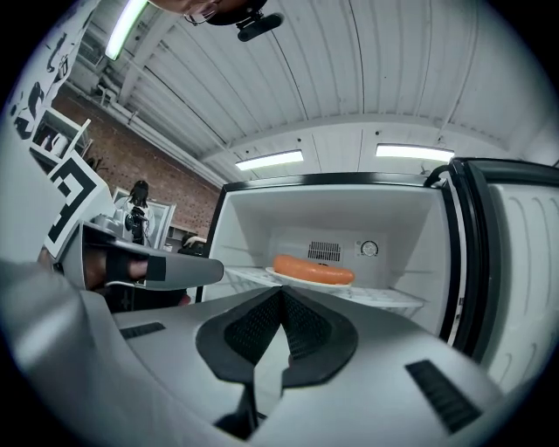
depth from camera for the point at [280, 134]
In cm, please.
172.0 centimeters
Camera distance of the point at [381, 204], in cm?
18.9 centimeters
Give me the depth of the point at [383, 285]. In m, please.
0.264 meters
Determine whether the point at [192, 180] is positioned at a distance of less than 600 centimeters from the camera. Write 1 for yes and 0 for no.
1
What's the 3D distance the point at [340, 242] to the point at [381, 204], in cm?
18.3 centimeters
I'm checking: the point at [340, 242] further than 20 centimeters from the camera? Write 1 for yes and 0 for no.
1
